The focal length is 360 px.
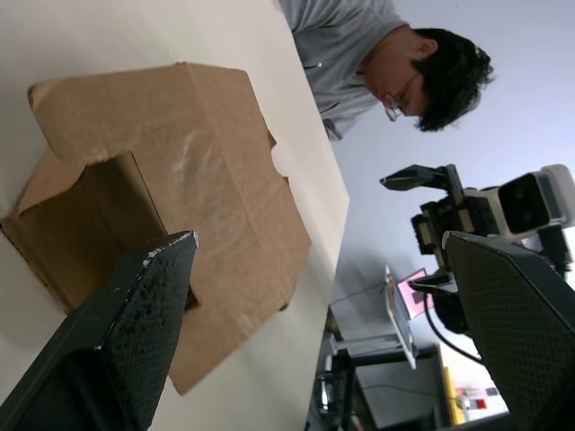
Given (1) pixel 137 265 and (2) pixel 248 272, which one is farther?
(2) pixel 248 272

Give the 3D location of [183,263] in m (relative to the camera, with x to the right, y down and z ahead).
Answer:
(-0.026, 0.013, 0.090)

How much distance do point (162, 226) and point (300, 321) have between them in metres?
0.21

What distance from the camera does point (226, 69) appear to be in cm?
16.5

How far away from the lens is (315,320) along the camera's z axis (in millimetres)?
334

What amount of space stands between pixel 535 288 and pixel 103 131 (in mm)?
109

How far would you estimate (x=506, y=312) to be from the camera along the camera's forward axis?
7.3 centimetres

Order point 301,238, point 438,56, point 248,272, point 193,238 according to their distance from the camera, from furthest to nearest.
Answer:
1. point 438,56
2. point 301,238
3. point 248,272
4. point 193,238

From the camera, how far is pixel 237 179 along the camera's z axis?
5.71 inches

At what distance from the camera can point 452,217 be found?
0.931 feet

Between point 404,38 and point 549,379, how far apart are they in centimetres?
97.1

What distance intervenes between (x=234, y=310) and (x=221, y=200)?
0.134ft

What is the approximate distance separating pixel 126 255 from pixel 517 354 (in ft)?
0.27

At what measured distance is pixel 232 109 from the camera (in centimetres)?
15.8

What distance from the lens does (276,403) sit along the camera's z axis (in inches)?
8.65

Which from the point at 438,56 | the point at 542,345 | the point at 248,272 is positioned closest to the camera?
the point at 542,345

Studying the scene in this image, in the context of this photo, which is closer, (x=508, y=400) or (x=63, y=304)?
(x=508, y=400)

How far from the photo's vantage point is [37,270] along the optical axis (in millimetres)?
104

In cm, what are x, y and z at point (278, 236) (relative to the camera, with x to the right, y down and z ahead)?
(-0.4, 1.1, 17.4)

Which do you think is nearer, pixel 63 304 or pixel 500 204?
pixel 63 304

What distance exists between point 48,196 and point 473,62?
3.189 ft

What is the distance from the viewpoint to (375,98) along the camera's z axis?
0.95 metres

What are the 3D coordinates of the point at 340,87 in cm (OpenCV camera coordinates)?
(14.7, -35.5, 100.2)
